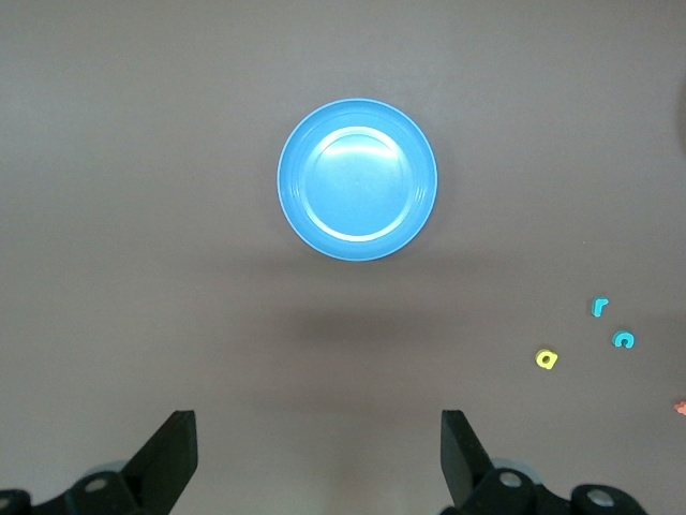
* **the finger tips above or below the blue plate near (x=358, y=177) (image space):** below
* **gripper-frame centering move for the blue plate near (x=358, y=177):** right 1 inch, up 5 inches
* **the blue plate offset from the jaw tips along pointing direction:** 15 inches
